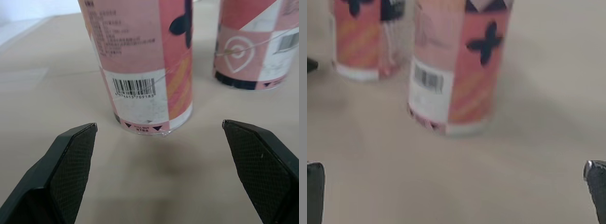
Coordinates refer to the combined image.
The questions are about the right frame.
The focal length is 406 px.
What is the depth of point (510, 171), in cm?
27.6
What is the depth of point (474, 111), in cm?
29.4
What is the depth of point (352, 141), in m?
0.29
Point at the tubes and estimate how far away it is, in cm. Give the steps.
Pixel: (468, 16)
Endpoints: (414, 15), (507, 23)
Size in the image = √((507 - 414)² + (23 - 15)²) = 93 px
Real size ≈ 6.1 cm
Depth = focal length × real size / size in the image = 406 × 6.1 / 93 = 26.6 cm
